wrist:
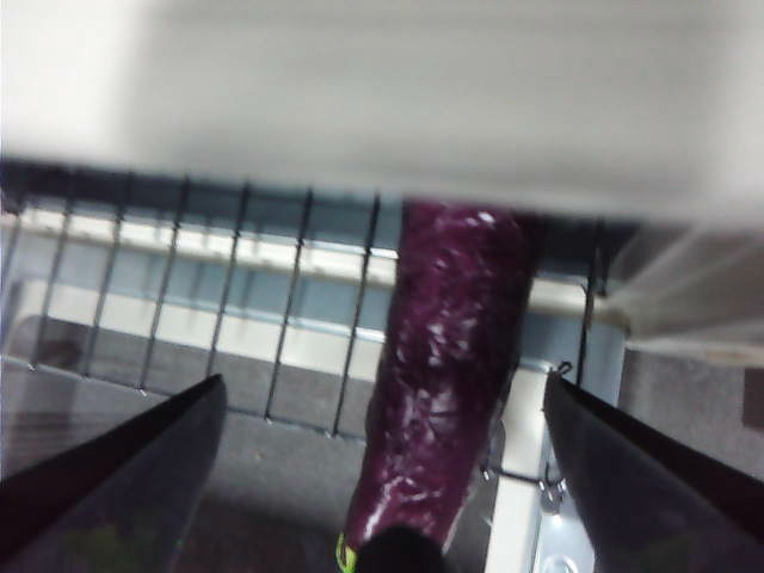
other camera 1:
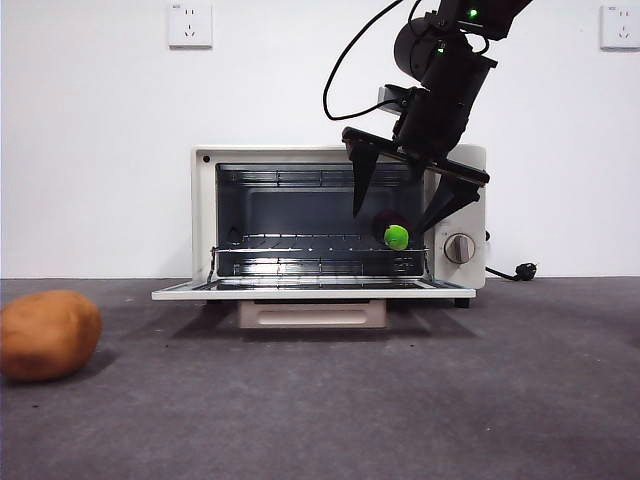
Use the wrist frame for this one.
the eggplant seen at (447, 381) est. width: 3.1 cm
